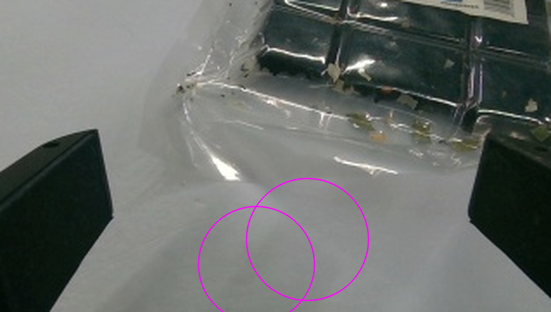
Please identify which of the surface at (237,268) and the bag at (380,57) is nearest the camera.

the surface at (237,268)

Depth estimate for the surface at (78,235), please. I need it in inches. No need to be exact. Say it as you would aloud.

three inches

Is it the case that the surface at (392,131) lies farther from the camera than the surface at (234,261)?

yes

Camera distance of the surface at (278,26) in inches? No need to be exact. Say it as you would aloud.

six inches

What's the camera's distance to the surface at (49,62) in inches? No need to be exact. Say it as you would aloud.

six inches

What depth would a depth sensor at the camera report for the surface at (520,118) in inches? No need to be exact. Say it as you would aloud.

six inches

